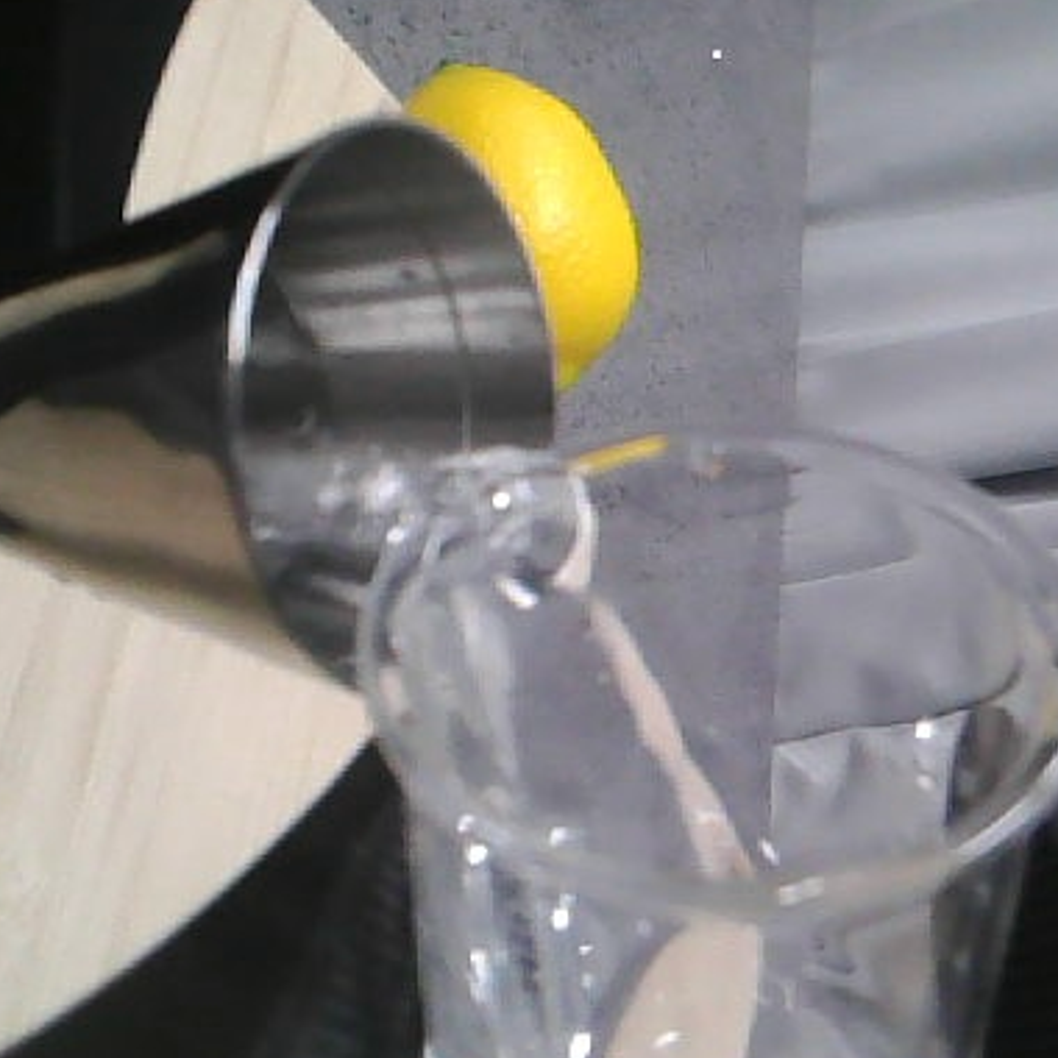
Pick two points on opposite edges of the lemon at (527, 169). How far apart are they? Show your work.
Actual span ≈ 7.8 cm
Endpoints: (470, 65), (617, 333)
Span in the image = √((617 - 470)² + (333 - 65)²) = 306 px
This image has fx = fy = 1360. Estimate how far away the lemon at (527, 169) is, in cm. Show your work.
Distance = focal length · actual span / span in the image = 1360 · 7.8 / 306 = 34.7 cm
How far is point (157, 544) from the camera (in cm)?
11.2
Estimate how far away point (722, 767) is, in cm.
10.6
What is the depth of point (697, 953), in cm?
6.4
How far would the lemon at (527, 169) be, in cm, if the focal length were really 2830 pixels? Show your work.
Distance = focal length · actual span / span in the image = 2830 · 7.8 / 306 = 72.1 cm
